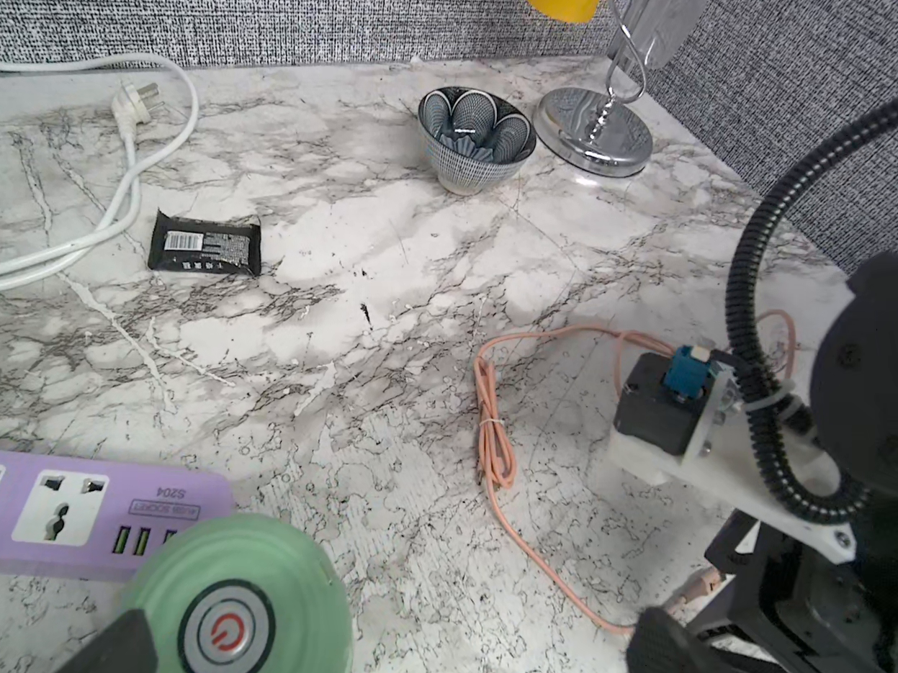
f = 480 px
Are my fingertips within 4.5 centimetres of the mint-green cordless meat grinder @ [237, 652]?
Nope.

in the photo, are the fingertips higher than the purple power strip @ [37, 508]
Nope.

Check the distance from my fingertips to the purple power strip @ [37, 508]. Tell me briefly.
The purple power strip @ [37, 508] is 21.3 centimetres away.

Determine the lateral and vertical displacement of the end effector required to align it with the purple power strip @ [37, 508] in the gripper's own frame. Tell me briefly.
It's 16.5 centimetres to the left and 7.5 centimetres down.

